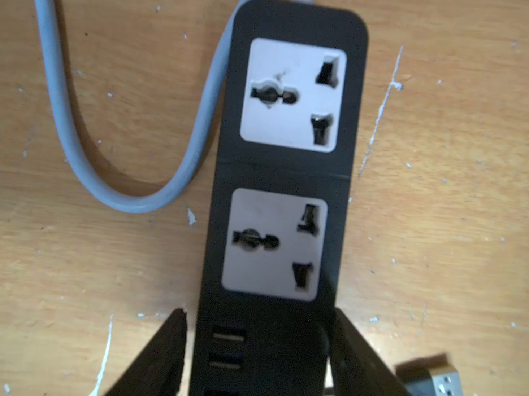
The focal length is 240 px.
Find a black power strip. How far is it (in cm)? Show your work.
Location: (286, 172)
Edge pixels: (212, 195), (346, 211)
Size in pixels = sqrt((346 - 212)^2 + (211 - 195)^2) = 135 px
Real size: about 4.5 cm
Depth = focal length * real size / size in pixels = 240 * 4.5 / 135 = 8.0 cm
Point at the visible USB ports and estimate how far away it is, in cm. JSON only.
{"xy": [229, 337], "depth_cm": 8.2}
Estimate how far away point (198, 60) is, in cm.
11.2
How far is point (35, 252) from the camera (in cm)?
11.4
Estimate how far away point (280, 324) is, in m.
0.082
